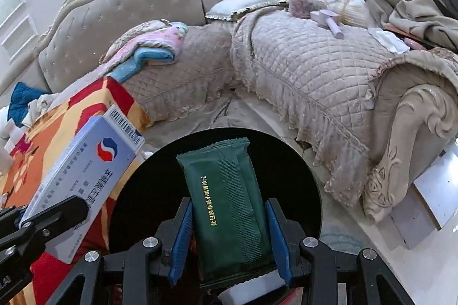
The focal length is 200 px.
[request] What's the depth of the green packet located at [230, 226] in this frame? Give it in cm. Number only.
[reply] 10.6
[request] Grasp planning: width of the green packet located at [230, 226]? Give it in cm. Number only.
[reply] 4.0
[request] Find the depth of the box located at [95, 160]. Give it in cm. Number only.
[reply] 12.7
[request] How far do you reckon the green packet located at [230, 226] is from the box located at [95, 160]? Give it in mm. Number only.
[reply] 106
